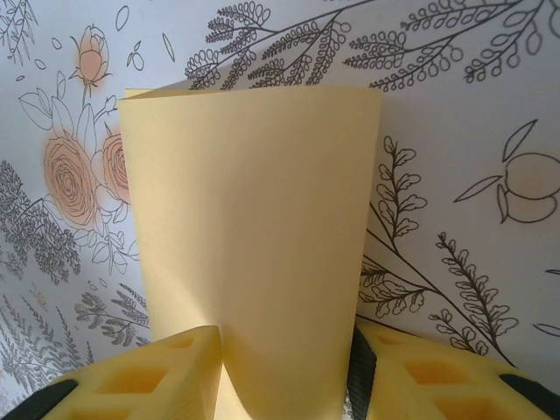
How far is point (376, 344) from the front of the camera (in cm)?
7.6

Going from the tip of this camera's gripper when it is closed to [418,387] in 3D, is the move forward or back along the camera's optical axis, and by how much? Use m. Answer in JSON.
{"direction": "back", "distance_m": 0.034}

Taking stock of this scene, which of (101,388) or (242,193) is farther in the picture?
(242,193)

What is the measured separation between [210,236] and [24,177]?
12.5 centimetres

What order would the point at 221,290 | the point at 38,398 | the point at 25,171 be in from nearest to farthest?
1. the point at 38,398
2. the point at 221,290
3. the point at 25,171

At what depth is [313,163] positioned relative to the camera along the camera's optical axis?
0.081m

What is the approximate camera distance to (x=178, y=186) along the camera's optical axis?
4.29 inches

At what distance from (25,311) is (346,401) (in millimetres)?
212

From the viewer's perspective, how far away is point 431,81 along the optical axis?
6.7 cm

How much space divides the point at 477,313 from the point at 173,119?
0.094 meters

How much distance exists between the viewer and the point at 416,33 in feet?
0.218

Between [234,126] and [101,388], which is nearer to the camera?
[101,388]

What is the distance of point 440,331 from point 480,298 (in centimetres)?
1.3

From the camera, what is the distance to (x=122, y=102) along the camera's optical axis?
0.373 ft

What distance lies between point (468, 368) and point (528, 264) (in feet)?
0.078

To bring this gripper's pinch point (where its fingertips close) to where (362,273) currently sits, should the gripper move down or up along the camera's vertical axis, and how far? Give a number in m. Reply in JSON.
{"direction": "up", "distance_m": 0.019}

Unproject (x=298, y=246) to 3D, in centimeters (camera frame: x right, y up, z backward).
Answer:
(0.4, -0.9, -8.7)

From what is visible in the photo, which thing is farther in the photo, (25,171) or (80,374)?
(25,171)

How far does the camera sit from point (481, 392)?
0.058 m

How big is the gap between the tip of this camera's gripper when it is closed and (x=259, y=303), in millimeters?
12

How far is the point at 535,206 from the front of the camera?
6.4 centimetres

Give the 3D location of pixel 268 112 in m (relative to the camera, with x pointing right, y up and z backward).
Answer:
(-0.003, 0.023, -0.082)

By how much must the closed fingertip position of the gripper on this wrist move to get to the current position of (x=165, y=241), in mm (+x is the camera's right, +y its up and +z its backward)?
(-43, 24, -29)

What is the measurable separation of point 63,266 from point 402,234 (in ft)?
0.548

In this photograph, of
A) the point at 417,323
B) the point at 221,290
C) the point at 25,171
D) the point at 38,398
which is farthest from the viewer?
the point at 25,171

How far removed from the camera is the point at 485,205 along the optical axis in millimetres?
68

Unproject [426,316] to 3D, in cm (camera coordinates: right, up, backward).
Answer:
(3.4, -2.5, -8.0)
